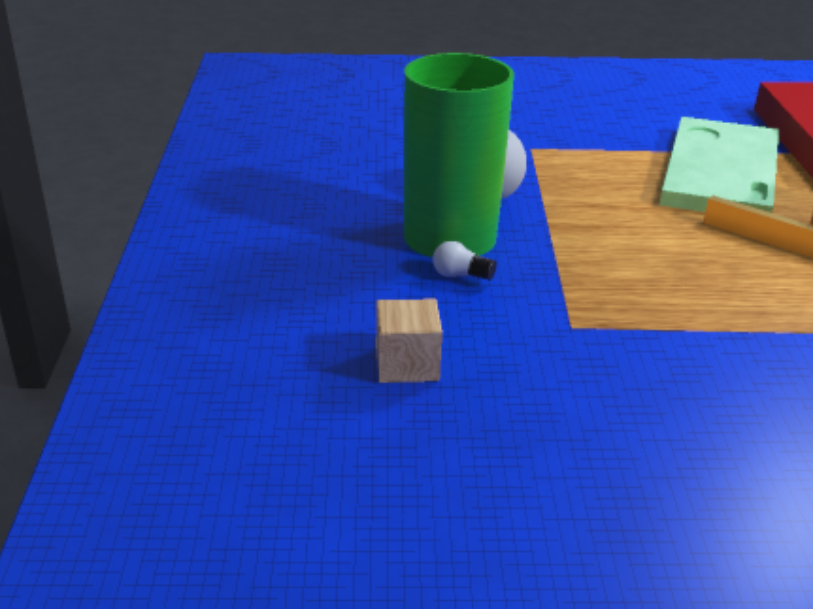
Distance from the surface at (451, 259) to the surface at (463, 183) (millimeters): 58
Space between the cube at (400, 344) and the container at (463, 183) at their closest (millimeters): 125
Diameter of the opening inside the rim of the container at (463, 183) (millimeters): 76
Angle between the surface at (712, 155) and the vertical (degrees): 90
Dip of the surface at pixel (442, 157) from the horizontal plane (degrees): 89
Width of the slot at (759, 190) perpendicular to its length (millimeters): 14
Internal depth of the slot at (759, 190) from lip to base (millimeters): 8
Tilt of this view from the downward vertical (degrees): 58
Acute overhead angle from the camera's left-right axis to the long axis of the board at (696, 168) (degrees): 73
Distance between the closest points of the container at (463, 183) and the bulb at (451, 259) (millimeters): 9
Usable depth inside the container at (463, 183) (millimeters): 135
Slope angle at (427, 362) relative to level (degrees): 90
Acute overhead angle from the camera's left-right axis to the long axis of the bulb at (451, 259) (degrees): 27
